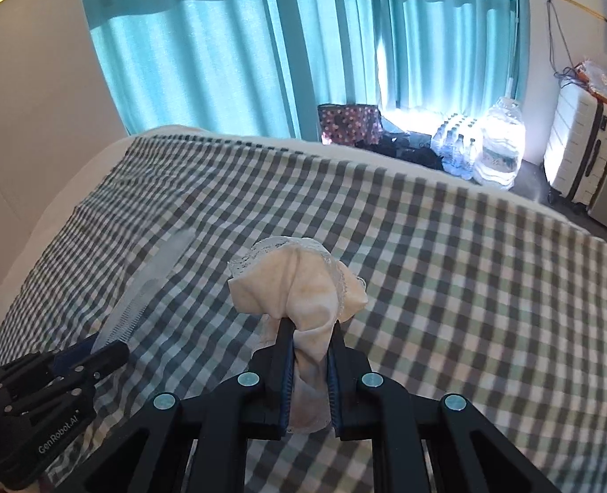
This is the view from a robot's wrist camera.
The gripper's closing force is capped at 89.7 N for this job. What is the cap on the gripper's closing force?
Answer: The closing force is capped at 89.7 N.
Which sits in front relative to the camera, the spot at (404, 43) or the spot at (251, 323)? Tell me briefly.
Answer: The spot at (251, 323), it seems.
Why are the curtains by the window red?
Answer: They aren't red; they're turquoise blue.
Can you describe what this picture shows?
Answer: A black gripper pinches a cream lace-trimmed fabric item above a bed with a dark and light checked cover, with another gripper at the left and blue curtains, water bottles and a white suitcase in the background.
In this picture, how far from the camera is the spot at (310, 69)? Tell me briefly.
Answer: Its depth is about 99.7 cm.
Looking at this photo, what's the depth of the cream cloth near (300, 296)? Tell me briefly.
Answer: The camera is 10.3 cm from the cream cloth near (300, 296).
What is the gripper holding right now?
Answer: It is holding a bunched-up cream piece of fabric with lacy trim.
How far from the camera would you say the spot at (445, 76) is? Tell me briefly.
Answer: 127.8 cm, roughly.
